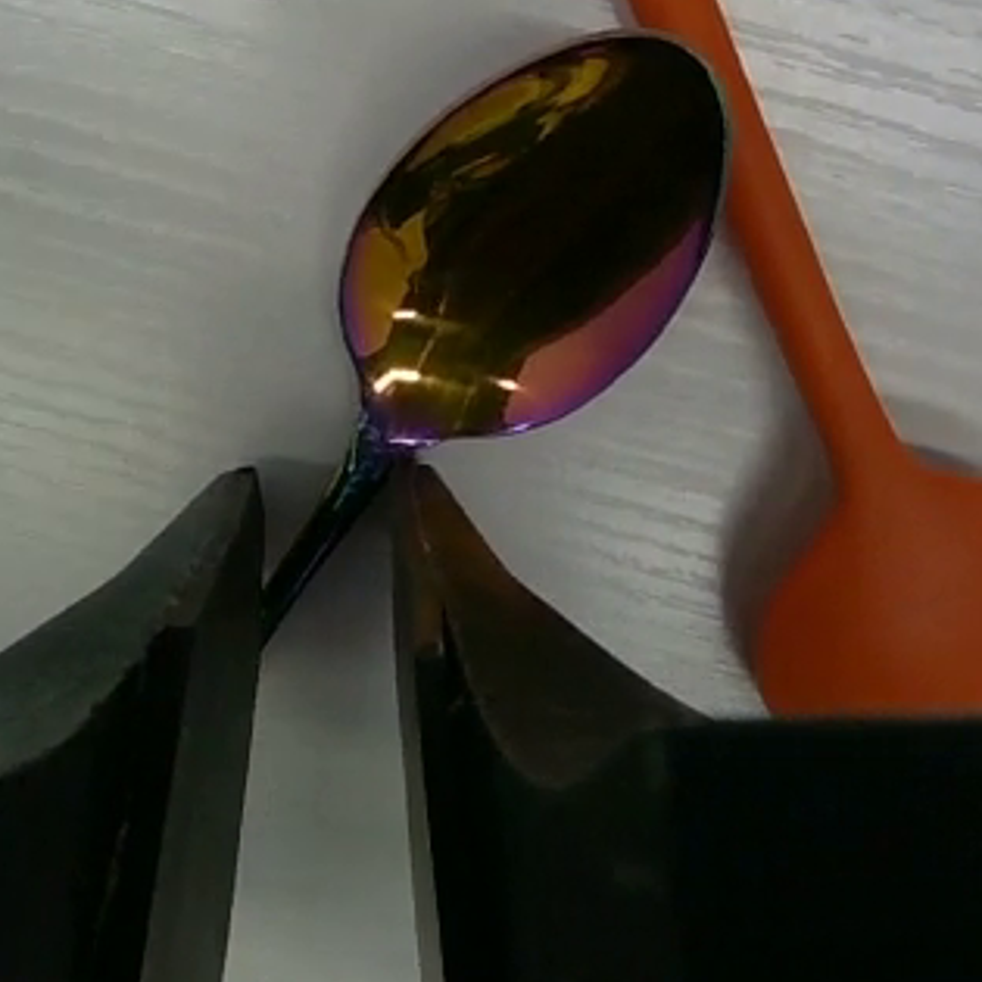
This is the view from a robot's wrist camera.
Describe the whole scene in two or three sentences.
A shiny, iridescent spoon lies on a pale, wood-grained surface, with its thin handle running between the two dark jaws of a gripper. To its right is a matte orange utensil that is only partly in view.
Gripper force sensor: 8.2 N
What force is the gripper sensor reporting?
The gripper force sensor reads 8.2 N.
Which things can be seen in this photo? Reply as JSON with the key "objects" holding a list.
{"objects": ["iridescent metallic spoon", "orange utensil", "dark gripper jaws", "pale wood-grained surface"]}
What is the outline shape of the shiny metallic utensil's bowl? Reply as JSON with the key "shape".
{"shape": "oval"}
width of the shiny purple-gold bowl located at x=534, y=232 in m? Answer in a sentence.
Width-wise, the shiny purple-gold bowl located at x=534, y=232 comes in at 0.031 m.
